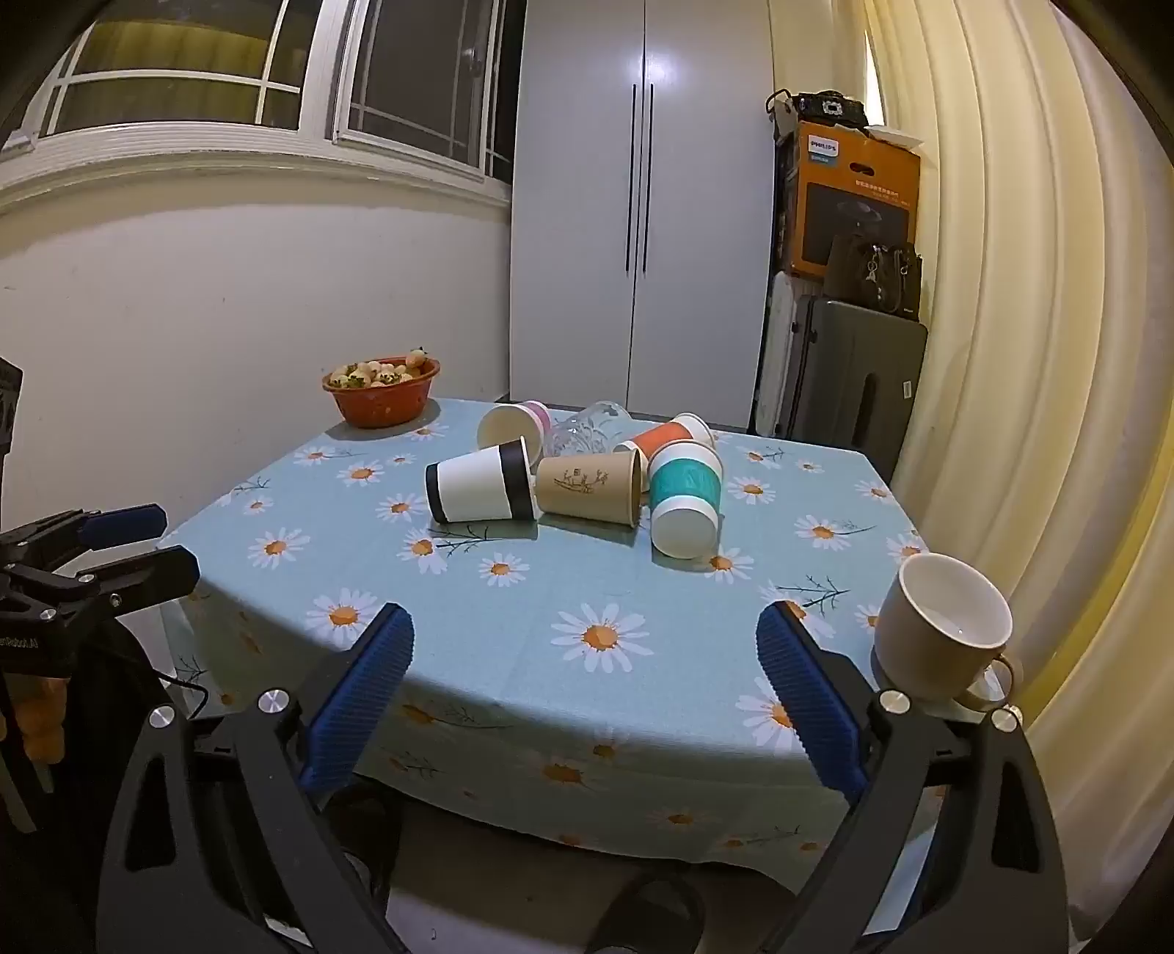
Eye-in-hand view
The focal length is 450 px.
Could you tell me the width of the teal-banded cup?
about 0.058 meters
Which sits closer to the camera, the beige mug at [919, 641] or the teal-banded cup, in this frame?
the beige mug
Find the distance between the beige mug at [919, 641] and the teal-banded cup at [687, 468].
about 0.233 meters
